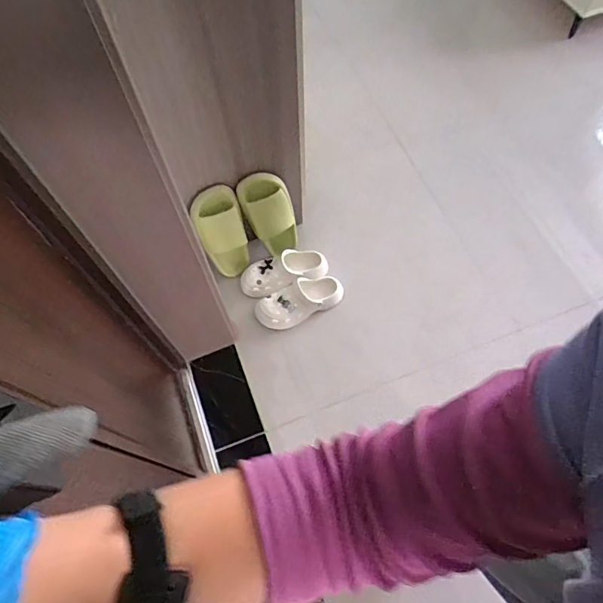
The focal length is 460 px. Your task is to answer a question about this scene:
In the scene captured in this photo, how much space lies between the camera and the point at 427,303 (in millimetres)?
1583

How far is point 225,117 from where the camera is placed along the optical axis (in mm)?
1048

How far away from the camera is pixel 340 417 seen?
1318 millimetres

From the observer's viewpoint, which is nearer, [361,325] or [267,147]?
[267,147]

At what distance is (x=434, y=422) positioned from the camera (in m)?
0.263

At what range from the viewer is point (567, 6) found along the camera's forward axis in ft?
5.642

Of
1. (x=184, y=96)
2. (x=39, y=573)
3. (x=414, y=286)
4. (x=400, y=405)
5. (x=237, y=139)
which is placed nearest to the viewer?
(x=39, y=573)

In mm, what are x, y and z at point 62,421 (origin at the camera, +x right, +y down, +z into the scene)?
(-154, 78, 300)

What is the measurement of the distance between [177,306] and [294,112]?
57.5 centimetres

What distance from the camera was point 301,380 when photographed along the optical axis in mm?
1308

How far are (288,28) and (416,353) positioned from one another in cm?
113.4

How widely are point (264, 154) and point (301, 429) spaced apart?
738mm

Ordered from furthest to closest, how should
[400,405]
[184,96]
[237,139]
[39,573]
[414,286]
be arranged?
1. [414,286]
2. [400,405]
3. [237,139]
4. [184,96]
5. [39,573]

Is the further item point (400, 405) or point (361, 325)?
point (361, 325)

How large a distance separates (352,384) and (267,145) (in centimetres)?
68.4

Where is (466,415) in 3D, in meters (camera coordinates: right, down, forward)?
(0.091, 0.063, 0.256)

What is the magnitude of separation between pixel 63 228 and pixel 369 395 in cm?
92.7

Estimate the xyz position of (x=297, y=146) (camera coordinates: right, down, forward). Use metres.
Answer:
(-0.010, -0.377, 1.129)

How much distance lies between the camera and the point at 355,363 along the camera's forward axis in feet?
4.406

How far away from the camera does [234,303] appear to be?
131.1cm

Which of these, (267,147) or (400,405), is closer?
(267,147)

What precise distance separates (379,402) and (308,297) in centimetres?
35.8

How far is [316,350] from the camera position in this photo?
1320 mm
